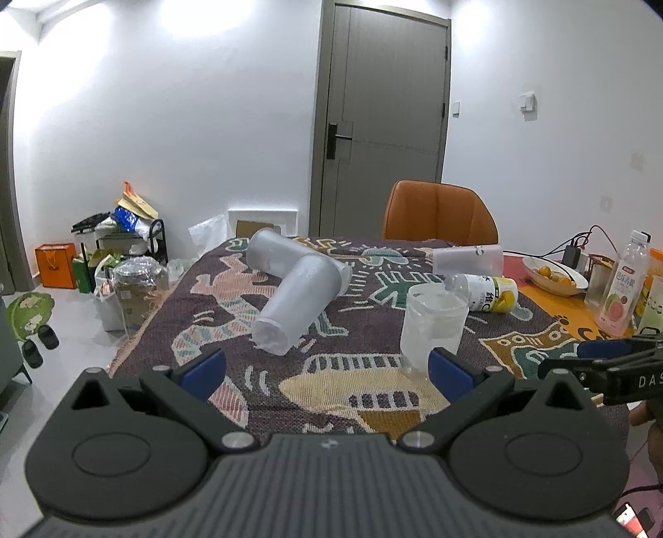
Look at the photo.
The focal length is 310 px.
Operator: I'd like the distance from the camera to the patterned tablecloth located at (332,385). (Unit: centimeters) Leave out the unit.
Robot: 31.6
Operator: From where this photo was taken, how far away is the spot at pixel (131,253)? (Unit: centimeters) Leave out the unit.
Robot: 165.1
Operator: Is the spot at pixel (460,303) nearer the camera than the spot at pixel (426,172), or is it the reverse?
Robot: spot at pixel (460,303)
Operator: What distance separates the spot at pixel (555,327) from the camera? (Unit: centimeters) Leave out the unit.
Robot: 40.5
Operator: How far apart are the patterned tablecloth located at (332,385) and the spot at pixel (426,172) in real space, point to point? (Unit: centimeters) Leave out the unit.
Robot: 187.9
Operator: Estimate the distance from the camera to the spot at pixel (246,100). (Unit: centimeters) Leave out the unit.
Robot: 158.8
Operator: Quick one: depth of the spot at pixel (354,402)? (Unit: centimeters) Leave out the unit.
Robot: 29.6
Operator: distance from camera to the spot at pixel (503,328)? (Unit: centimeters) Leave out the unit.
Robot: 42.6
